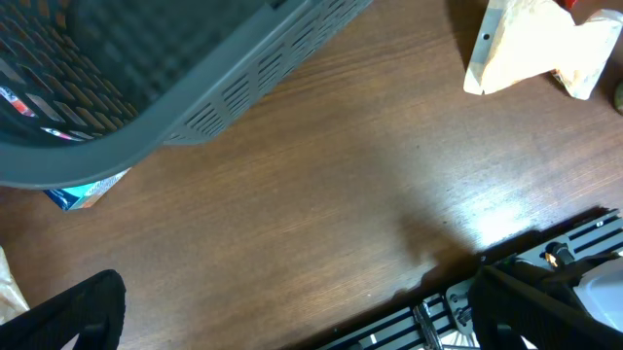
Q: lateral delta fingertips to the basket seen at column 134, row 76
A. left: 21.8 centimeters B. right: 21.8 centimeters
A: A
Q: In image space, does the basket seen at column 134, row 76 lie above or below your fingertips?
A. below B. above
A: B
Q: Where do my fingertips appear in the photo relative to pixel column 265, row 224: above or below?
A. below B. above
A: A
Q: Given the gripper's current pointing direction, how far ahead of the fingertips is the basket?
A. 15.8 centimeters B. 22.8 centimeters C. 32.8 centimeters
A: C
